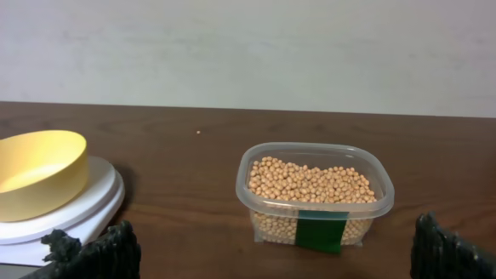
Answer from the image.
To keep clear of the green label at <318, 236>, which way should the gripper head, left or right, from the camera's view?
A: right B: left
B

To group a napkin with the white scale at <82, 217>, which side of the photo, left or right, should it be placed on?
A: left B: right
A

